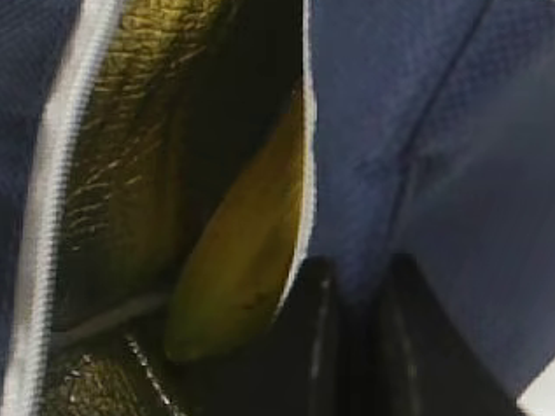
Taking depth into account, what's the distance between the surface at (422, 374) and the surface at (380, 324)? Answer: 1.3 cm
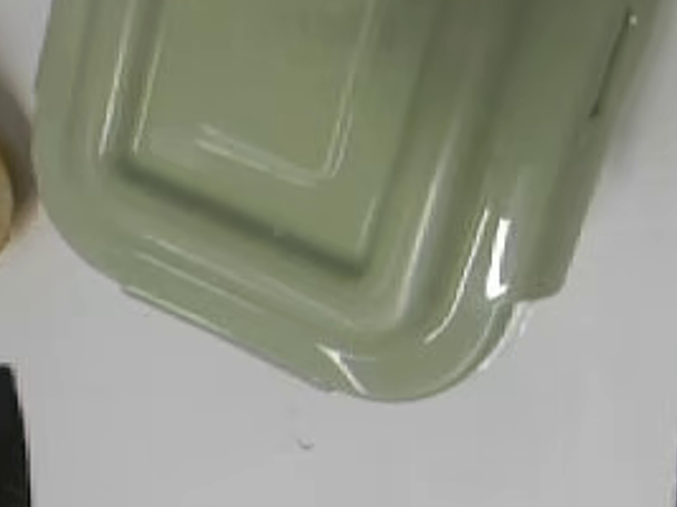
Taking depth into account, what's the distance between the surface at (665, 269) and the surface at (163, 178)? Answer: 10.0 cm
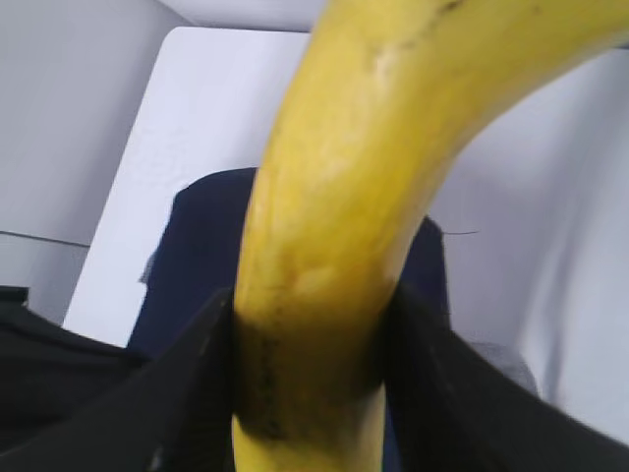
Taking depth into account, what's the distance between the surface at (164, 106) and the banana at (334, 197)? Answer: 60.9 cm
